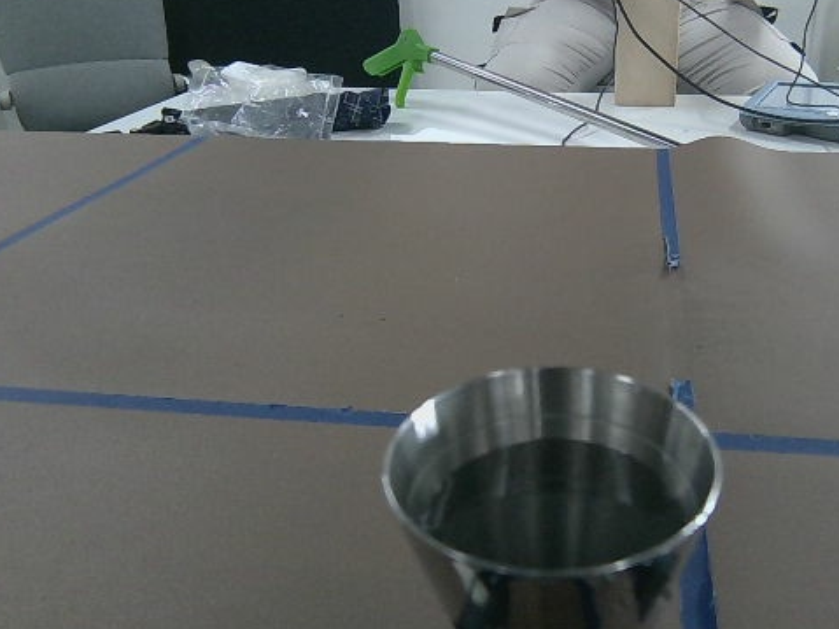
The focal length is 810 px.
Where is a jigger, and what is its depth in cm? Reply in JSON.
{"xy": [552, 491], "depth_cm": 13.1}
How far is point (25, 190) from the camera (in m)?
0.59
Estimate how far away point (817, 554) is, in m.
0.26
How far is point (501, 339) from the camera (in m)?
0.38
